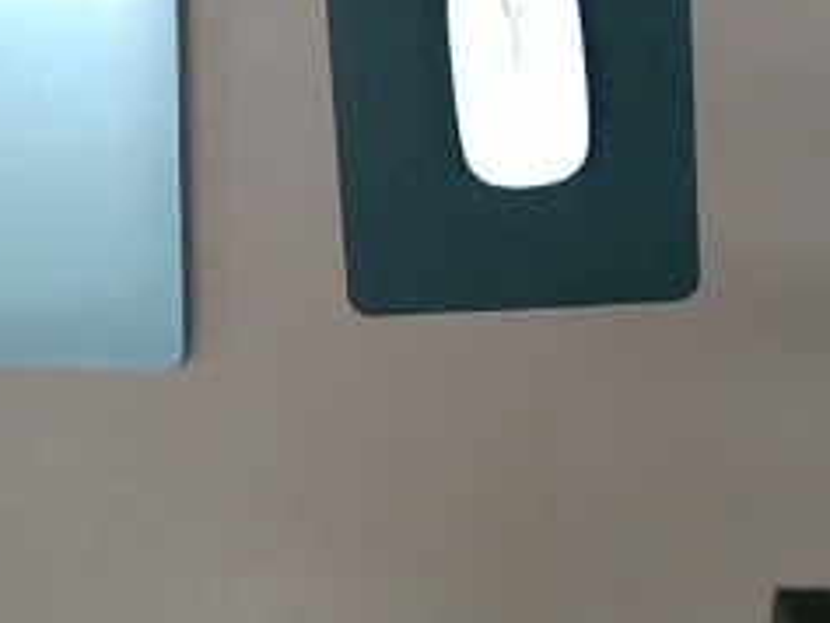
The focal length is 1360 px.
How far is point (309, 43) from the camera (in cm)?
62.1
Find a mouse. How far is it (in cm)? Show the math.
Position in the image: (520, 57)
Edge pixels: (454, 66), (583, 55)
Apparent size = sqrt((583 - 454)**2 + (66 - 55)**2) = 129 px
Actual size ~ 5.7 cm
Depth = focal length * actual size / apparent size = 1360 * 5.7 / 129 = 60.1 cm
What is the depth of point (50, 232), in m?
0.63
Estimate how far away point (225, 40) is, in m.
0.62
